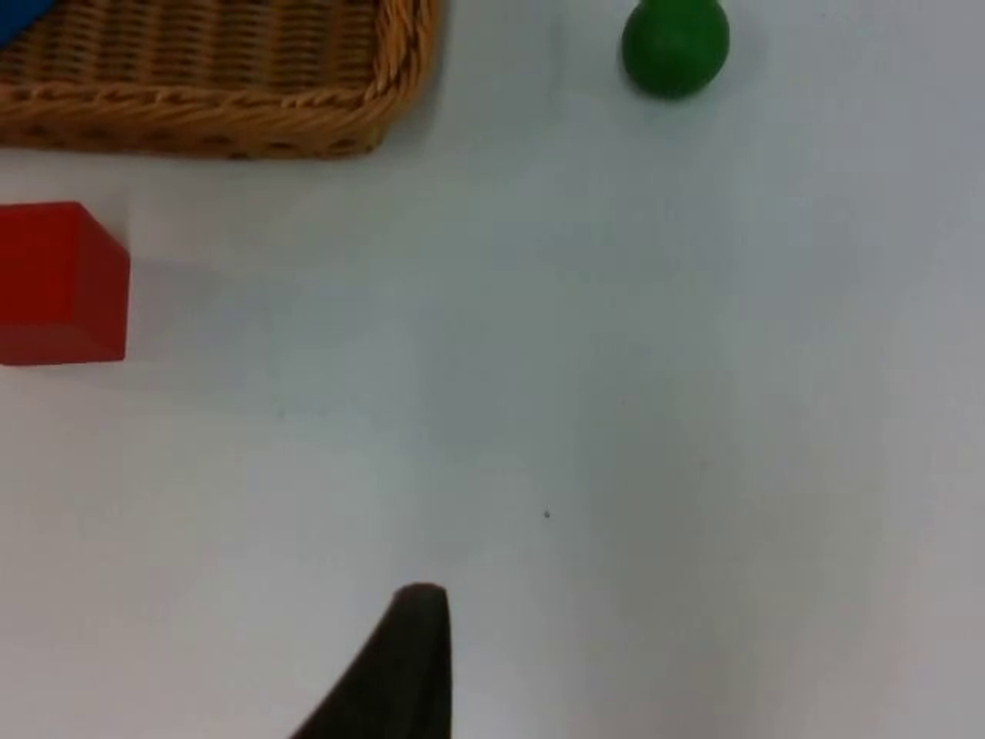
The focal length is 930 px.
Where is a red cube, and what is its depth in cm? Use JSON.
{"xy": [59, 287], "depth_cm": 33.7}
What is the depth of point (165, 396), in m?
0.376
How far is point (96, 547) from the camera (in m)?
0.359
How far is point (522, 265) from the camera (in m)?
0.389
